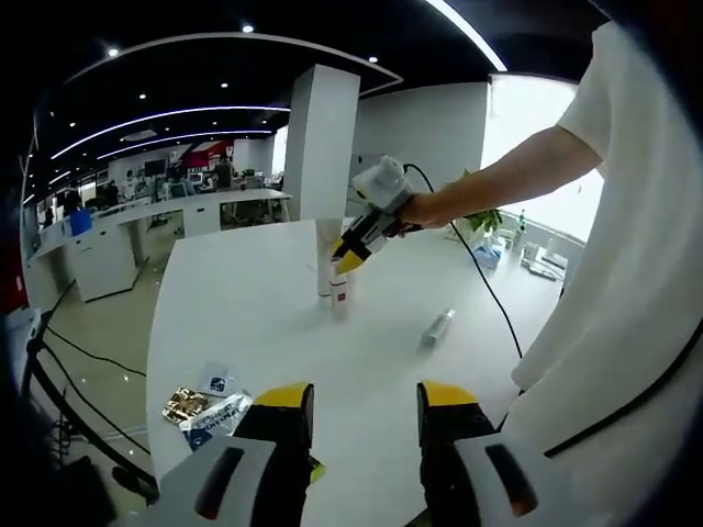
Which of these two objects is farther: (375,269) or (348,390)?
(375,269)

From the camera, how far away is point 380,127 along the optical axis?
3068 millimetres

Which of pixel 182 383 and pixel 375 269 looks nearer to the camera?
pixel 182 383

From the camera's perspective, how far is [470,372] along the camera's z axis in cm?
33.8

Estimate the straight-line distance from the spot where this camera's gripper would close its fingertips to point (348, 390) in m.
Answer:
0.204

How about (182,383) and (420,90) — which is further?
(420,90)

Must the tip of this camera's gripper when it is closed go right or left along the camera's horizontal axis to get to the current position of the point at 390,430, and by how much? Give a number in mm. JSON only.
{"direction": "right", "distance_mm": 38}

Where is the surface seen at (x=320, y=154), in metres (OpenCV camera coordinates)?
(-0.502, -1.491, 2.499)

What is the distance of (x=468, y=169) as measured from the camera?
2.282 metres

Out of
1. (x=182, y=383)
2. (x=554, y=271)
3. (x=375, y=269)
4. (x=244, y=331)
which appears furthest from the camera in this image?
(x=554, y=271)

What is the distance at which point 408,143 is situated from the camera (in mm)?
2791

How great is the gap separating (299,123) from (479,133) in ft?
7.085

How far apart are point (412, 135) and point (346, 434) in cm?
334.5

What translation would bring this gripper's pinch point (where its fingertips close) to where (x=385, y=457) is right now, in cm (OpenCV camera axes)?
(2.9, 15.5, 8.2)

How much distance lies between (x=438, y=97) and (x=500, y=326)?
3.109m

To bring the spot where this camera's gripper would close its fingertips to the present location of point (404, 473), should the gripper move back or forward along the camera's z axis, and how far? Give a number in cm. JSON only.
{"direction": "forward", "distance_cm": 6.2}

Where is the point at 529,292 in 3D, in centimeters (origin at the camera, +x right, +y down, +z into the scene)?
(58.7, 5.2, 65.5)

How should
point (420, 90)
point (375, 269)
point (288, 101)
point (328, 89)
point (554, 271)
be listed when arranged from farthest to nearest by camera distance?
point (288, 101) → point (420, 90) → point (328, 89) → point (554, 271) → point (375, 269)

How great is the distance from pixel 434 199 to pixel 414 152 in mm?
2947

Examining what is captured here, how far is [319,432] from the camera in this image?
0.231 m

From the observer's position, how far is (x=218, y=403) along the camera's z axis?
0.232 meters

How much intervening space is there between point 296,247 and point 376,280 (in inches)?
13.66

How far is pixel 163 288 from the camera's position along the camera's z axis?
0.450 meters

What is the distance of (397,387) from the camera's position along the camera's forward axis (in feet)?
1.017

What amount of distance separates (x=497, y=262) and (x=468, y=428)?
0.921m

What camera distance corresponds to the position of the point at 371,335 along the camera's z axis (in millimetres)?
415

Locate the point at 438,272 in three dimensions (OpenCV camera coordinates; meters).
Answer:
(0.246, -0.015, 0.713)
